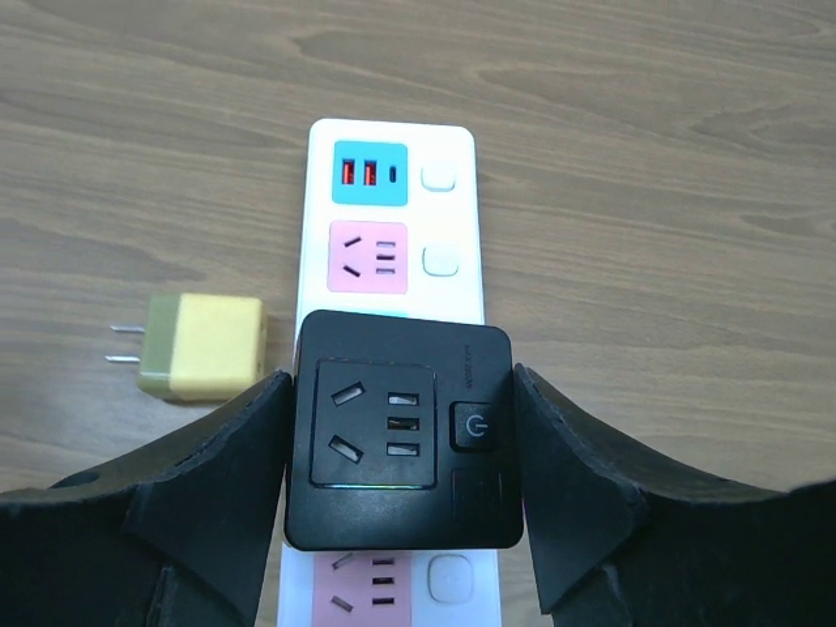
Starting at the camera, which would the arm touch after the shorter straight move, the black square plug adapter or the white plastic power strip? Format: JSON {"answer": "the black square plug adapter"}
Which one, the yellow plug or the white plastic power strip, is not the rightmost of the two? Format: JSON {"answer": "the yellow plug"}
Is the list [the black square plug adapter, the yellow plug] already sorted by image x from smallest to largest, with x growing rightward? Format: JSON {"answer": "no"}
